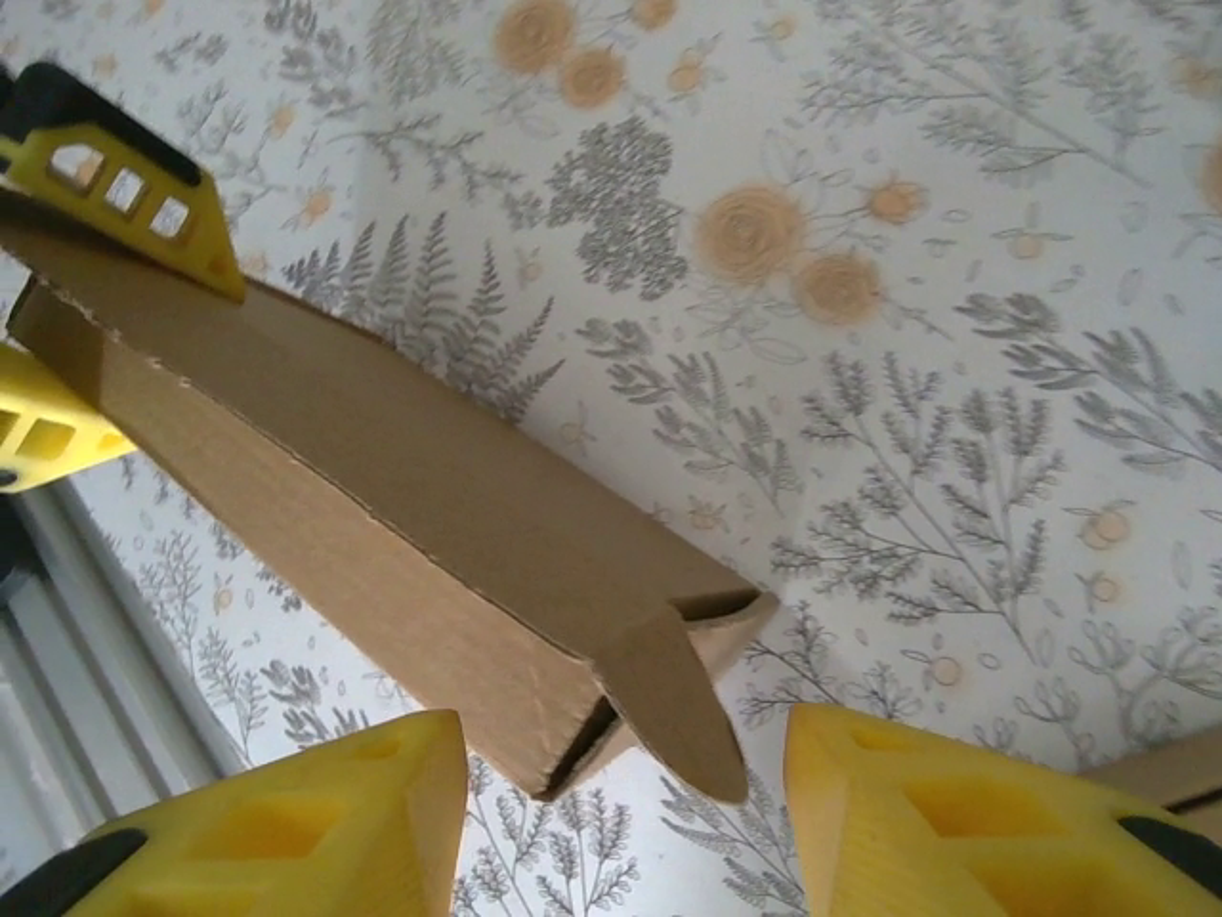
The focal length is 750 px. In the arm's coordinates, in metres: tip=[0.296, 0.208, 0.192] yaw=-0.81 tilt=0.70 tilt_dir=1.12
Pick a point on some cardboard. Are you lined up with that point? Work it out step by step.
Cardboard: at (524, 600)
Going straight down, the gripper lands at: (770, 660)
Offset right in the image ~ -0.028 m
Offset up in the image ~ 0.018 m
Image right, in the arm's axes = (cos(yaw), sin(yaw)) = (cos(-0.81), sin(-0.81)) = (0.689, -0.724)
Image up, in the arm's axes = (-sin(yaw), cos(yaw)) = (0.724, 0.689)
Move = offset right * image right + offset up * image up = -0.028 * (0.689, -0.724) + 0.018 * (0.724, 0.689) = (-0.006, 0.033) m
Target = tip + move = (0.296, 0.208) + (-0.006, 0.033) = (0.290, 0.241) m
Distance to move = sqrt((-0.006)**2 + 0.033**2) = 0.034 m
Lined up (within 0.02 m)? 0.034 >= 0.02, so no
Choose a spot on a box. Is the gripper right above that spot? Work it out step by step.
Box: at (1177, 774)
Going straight down, the gripper lands at: (770, 660)
Offset right in the image ~ 0.108 m
Offset up in the image ~ -0.030 m
Image right, in the arm's axes = (cos(yaw), sin(yaw)) = (cos(-0.81), sin(-0.81)) = (0.689, -0.724)
Image up, in the arm's axes = (-sin(yaw), cos(yaw)) = (0.724, 0.689)
Move = offset right * image right + offset up * image up = 0.108 * (0.689, -0.724) + (-0.030) * (0.724, 0.689) = (0.053, -0.099) m
Target = tip + move = (0.296, 0.208) + (0.053, -0.099) = (0.349, 0.109) m
Distance to move = sqrt(0.053**2 + (-0.099)**2) = 0.112 m
Lined up (within 0.02 m)? 0.112 >= 0.02, so no
